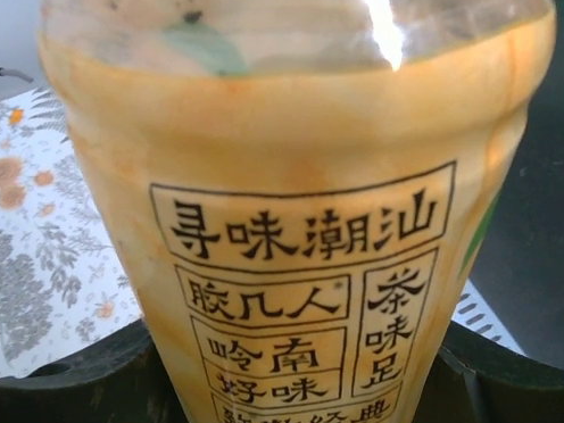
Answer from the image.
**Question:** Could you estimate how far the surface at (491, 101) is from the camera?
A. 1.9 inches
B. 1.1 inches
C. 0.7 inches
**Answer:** A.

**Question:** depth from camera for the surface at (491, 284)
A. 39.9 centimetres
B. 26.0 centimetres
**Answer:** A.

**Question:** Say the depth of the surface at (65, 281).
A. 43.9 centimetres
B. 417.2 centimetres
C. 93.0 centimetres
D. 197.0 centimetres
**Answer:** A.

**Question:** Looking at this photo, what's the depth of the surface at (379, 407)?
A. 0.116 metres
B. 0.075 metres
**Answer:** B.

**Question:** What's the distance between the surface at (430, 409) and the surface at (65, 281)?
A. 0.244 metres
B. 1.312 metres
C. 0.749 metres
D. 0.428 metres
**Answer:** D.

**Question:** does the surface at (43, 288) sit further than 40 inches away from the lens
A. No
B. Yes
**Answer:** A.

